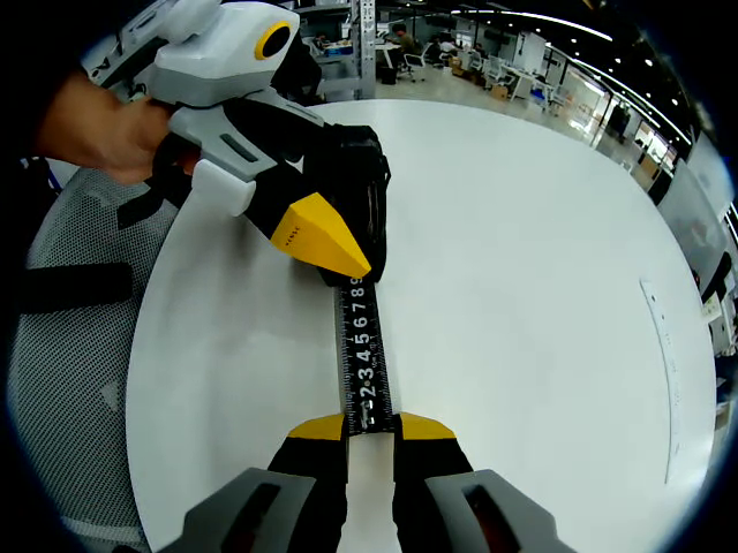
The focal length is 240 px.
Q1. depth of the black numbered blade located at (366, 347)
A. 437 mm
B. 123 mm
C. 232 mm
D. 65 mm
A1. B.

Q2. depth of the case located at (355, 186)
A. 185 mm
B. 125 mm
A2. B.

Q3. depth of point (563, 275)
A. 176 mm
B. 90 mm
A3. A.

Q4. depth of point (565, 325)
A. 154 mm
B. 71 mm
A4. A.

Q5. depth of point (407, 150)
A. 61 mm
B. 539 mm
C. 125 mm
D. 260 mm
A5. D.

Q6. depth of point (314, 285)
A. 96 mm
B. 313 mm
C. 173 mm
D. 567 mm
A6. C.

